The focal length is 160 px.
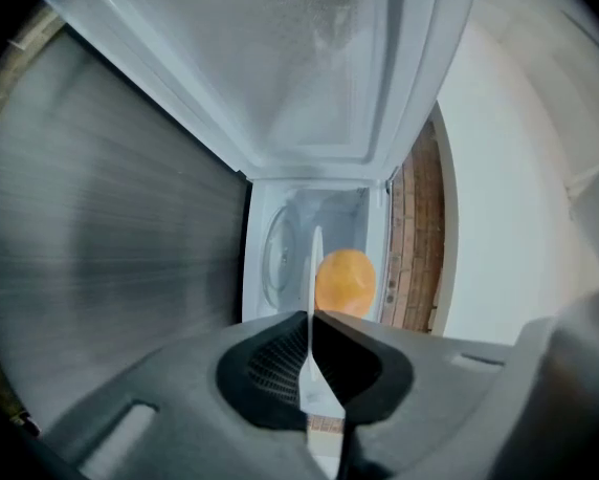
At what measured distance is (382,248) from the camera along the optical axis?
222mm

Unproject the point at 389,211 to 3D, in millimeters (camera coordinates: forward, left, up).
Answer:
(221, -139, 45)

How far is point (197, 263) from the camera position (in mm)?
202

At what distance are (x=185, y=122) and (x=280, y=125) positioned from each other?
0.110 m

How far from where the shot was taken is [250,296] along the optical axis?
0.275 m

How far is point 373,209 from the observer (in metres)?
0.227

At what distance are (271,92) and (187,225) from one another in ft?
0.587

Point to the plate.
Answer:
(314,276)

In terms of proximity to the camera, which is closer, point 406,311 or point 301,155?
point 301,155

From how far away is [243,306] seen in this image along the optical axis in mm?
278

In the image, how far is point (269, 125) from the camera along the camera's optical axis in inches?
5.77

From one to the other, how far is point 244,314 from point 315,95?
336mm

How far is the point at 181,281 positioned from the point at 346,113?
26.5 cm

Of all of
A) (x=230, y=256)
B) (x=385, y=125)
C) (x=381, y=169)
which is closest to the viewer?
(x=385, y=125)

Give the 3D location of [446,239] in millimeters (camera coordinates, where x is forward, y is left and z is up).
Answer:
(542, -657, -2)

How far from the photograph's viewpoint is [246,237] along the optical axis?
276 millimetres

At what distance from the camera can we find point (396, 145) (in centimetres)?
13.4

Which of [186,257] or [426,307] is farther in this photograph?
[426,307]

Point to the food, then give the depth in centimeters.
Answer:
[346, 282], 13.1 centimeters
